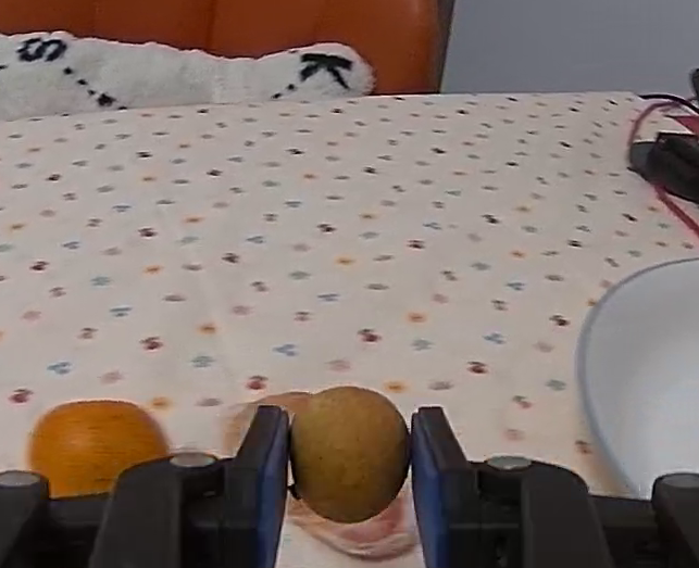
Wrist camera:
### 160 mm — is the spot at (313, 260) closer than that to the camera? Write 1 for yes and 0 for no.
0

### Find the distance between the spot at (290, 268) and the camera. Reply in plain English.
Somewhere near 370 mm.

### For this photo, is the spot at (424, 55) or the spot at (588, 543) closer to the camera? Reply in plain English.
It's the spot at (588, 543).

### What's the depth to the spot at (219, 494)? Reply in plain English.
It's roughly 112 mm from the lens.

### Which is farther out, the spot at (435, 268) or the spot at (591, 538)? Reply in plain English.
It would be the spot at (435, 268).

